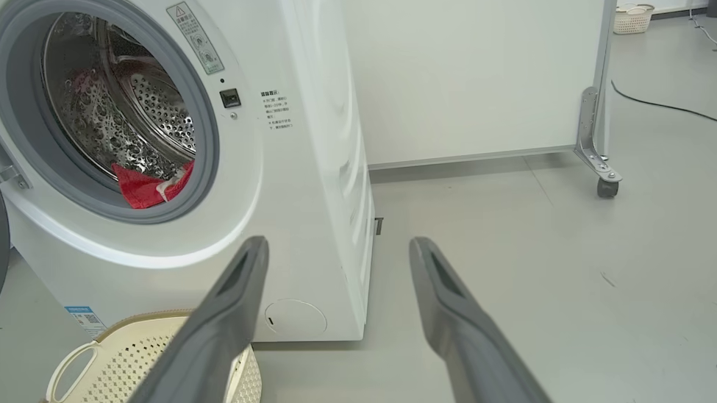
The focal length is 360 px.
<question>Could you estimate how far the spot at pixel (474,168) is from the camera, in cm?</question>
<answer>123.6 cm</answer>
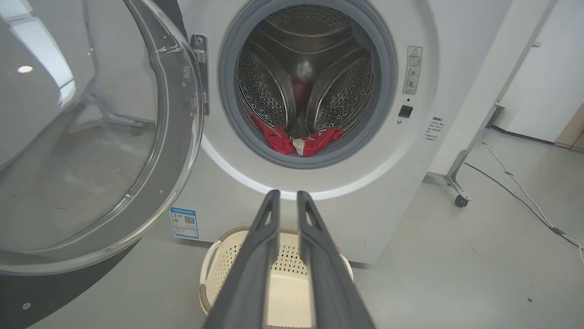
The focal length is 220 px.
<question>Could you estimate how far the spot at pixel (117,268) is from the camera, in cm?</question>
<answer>54.0 cm</answer>
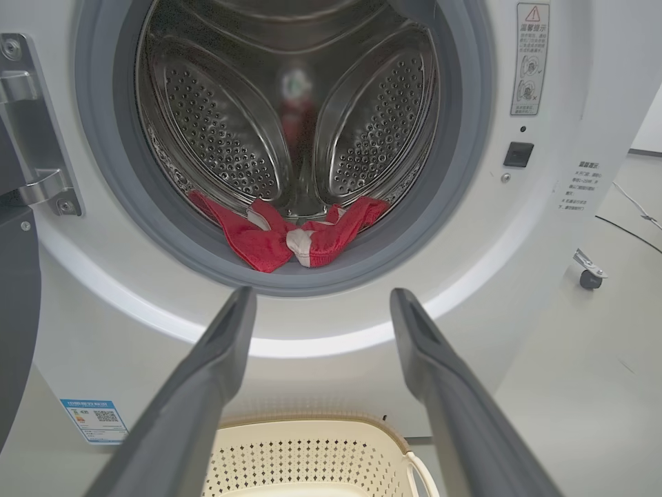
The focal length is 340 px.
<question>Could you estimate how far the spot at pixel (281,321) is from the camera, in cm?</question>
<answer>37.8 cm</answer>
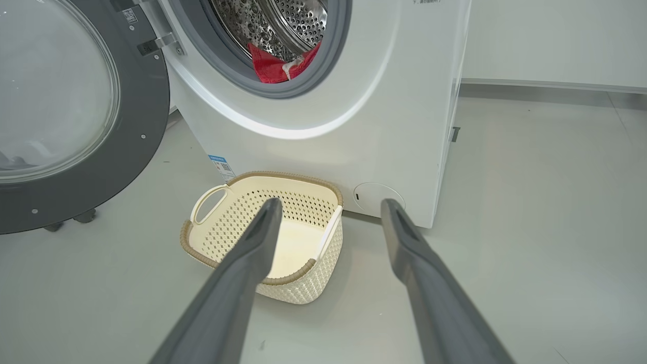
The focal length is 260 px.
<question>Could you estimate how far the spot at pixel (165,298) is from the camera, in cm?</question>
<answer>55.3 cm</answer>
